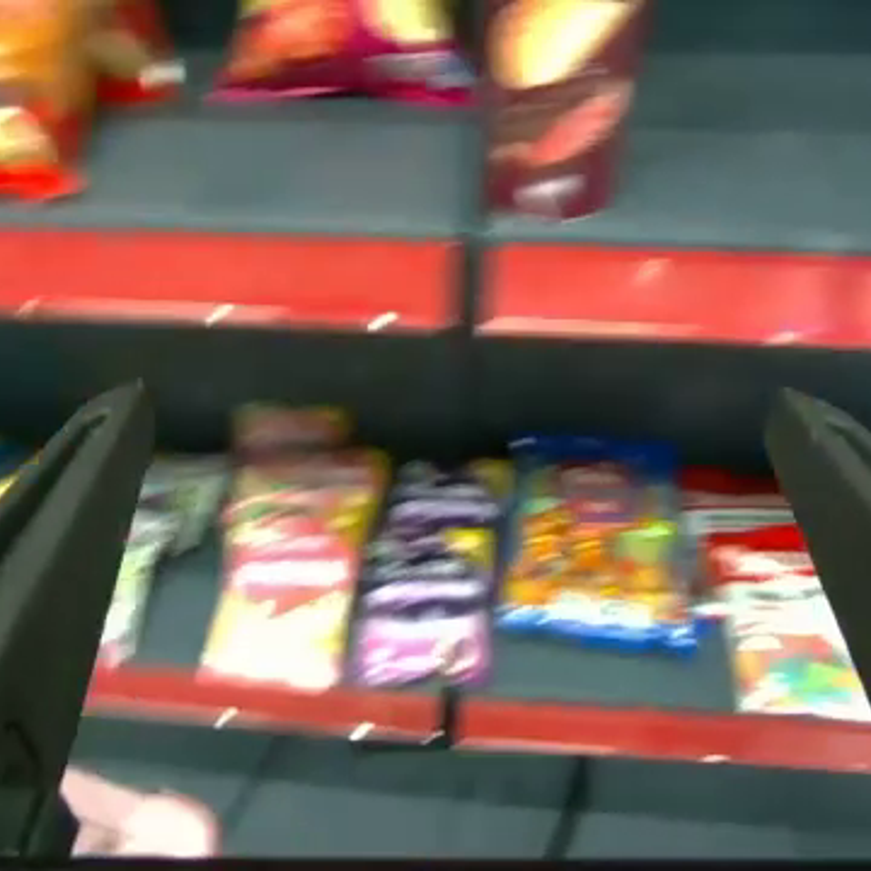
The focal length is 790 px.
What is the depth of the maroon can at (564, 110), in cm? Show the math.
True size: about 6.1 cm
Edge pixels: (489, 110), (627, 110)
Apparent size = 627 - 489 = 138 px
Depth = focal length * true size / apparent size = 790 * 6.1 / 138 = 34.9 cm
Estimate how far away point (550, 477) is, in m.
0.765
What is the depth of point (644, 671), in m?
0.656
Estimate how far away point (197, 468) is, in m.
0.811
